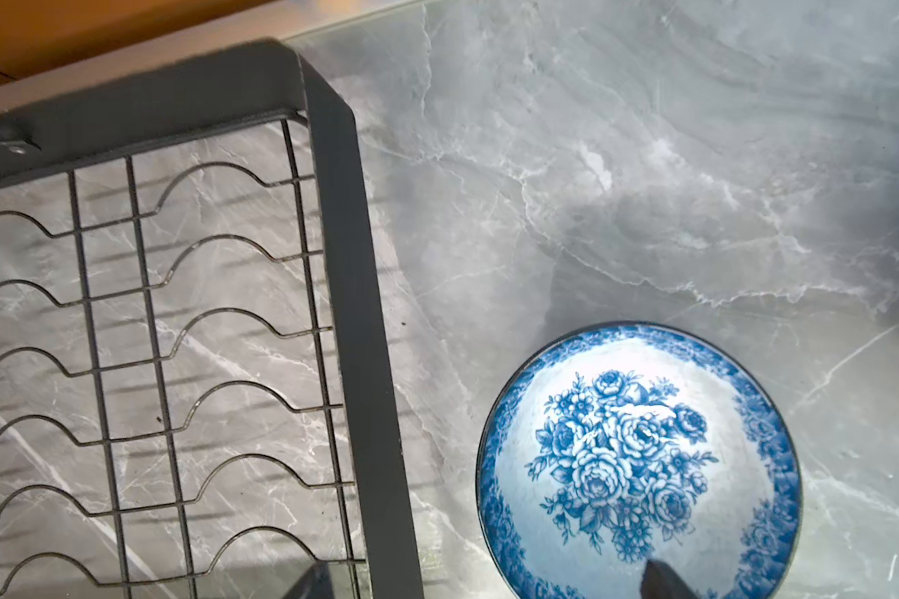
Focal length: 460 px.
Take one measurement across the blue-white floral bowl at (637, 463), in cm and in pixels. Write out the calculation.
Real size ≈ 11.9 cm
Opposite edges: (485, 535), (789, 437)
Size in pixels = √((789 - 485)² + (535 - 437)²) = 319 px
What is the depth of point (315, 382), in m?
0.248
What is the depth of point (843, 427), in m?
0.213
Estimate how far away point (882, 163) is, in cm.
20.9
